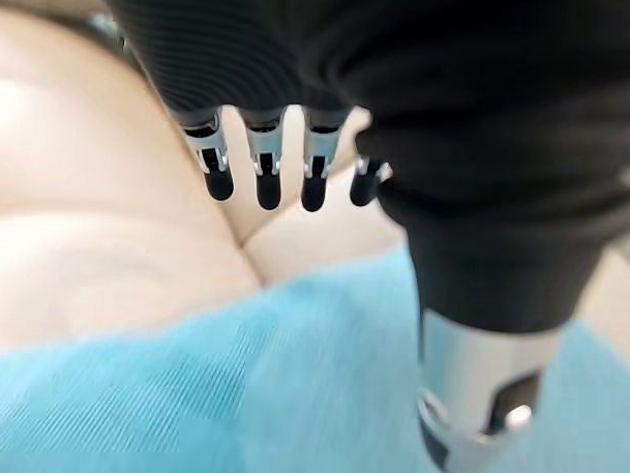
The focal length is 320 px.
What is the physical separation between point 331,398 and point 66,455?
98mm

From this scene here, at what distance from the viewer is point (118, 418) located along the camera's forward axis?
113 millimetres

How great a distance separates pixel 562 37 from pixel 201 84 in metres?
0.071

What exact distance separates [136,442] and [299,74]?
12.7cm

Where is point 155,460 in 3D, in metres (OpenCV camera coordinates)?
(-0.054, 0.076, 0.107)

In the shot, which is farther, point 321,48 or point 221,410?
point 221,410

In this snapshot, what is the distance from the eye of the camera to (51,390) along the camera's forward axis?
0.115 m

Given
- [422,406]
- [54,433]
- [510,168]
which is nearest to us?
[510,168]

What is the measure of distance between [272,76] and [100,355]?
0.126 metres

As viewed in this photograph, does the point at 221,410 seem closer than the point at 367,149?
No

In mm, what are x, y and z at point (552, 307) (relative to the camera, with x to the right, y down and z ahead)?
(40, 12, 54)

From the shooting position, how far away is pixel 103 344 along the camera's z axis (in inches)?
5.25

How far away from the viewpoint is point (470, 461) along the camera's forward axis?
3.15 inches

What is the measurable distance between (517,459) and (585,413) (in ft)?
0.154

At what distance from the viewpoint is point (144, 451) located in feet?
0.354

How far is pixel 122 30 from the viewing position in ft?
0.227

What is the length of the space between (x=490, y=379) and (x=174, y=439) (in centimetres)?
10.9

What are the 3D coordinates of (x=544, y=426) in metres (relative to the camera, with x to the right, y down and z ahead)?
(0.082, 0.068, 0.112)

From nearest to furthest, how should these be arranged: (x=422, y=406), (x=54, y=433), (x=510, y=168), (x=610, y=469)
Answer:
1. (x=510, y=168)
2. (x=422, y=406)
3. (x=54, y=433)
4. (x=610, y=469)

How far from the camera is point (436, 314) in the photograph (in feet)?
0.209

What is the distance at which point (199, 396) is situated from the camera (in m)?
0.126

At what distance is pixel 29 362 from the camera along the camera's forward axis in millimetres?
122

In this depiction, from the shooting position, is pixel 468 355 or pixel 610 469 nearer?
pixel 468 355
